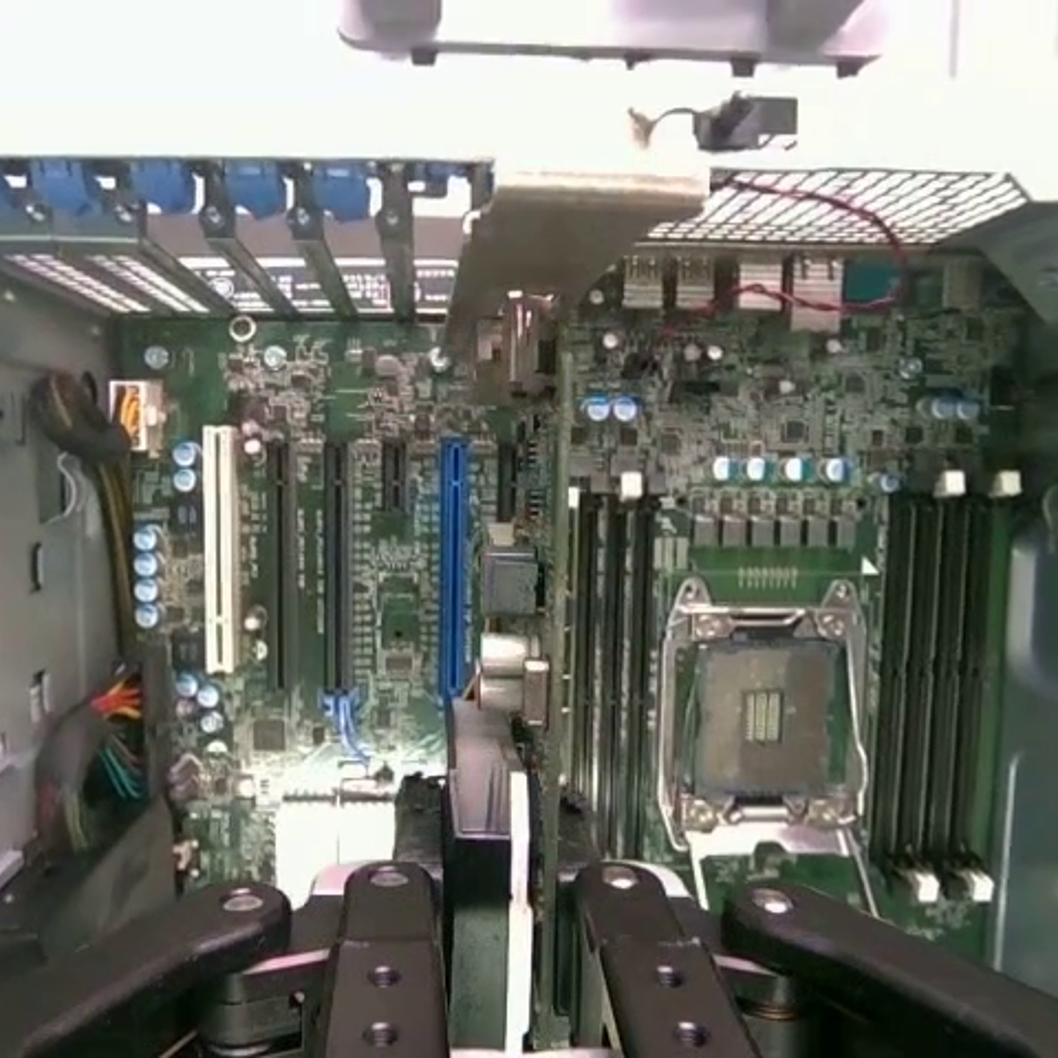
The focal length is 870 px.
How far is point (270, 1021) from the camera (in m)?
0.093
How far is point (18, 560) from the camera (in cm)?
24.3
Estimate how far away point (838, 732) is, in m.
0.322
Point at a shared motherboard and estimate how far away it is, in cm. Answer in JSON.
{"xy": [737, 505], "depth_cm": 31.5}
